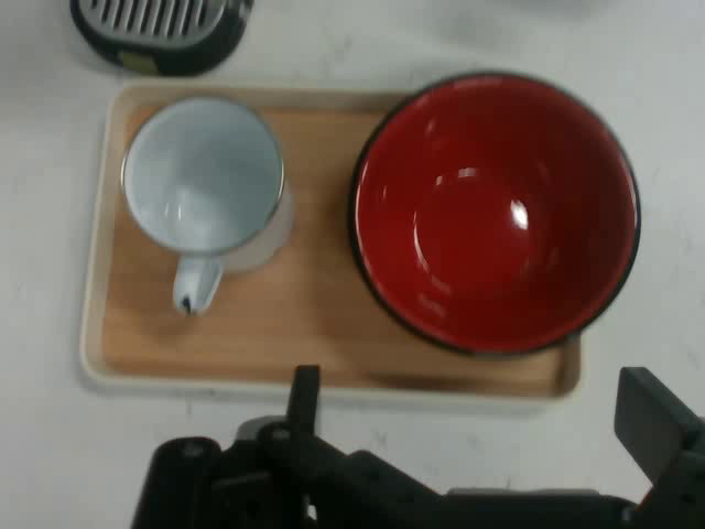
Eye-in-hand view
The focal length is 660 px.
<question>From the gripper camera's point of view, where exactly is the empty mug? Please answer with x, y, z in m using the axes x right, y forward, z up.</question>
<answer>(-0.085, 0.383, 0.046)</answer>
